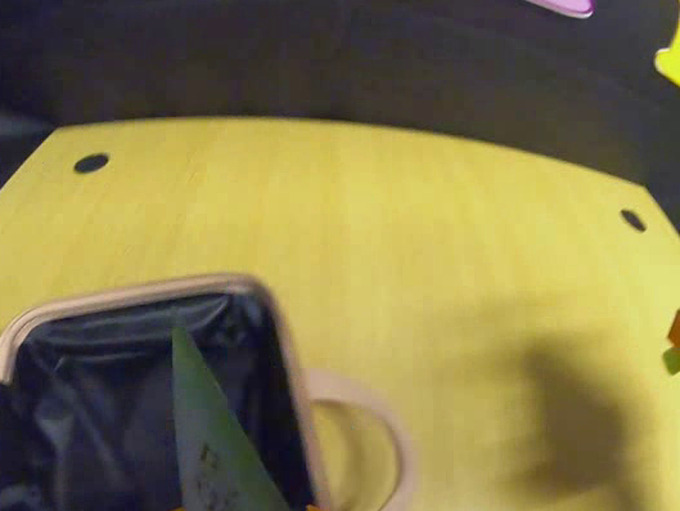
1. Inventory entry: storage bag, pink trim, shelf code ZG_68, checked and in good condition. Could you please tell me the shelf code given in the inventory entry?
ZG_68
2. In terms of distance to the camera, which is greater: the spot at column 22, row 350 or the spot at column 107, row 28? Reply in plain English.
It's the spot at column 107, row 28.
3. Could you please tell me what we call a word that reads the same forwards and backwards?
A palindrome
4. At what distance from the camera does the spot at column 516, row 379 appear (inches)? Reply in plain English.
Around 14.1 in.
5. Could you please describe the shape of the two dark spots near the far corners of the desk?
They are round, looking oval from this angle.
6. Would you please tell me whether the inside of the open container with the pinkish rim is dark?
Yes, it is dark.
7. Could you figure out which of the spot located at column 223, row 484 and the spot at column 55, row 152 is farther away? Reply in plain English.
The spot at column 55, row 152, it's more distant.
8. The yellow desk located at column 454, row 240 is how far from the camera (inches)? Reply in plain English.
The yellow desk located at column 454, row 240 sits about 18.8 in away.
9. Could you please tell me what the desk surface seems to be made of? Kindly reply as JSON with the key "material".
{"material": "wood or wood-look laminate"}
